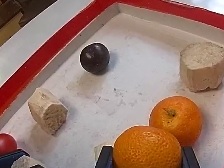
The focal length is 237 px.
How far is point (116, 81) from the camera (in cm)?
21.1
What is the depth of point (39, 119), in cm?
18.3
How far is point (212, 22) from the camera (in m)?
0.20
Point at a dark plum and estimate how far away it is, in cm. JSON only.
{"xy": [94, 58], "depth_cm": 20.8}
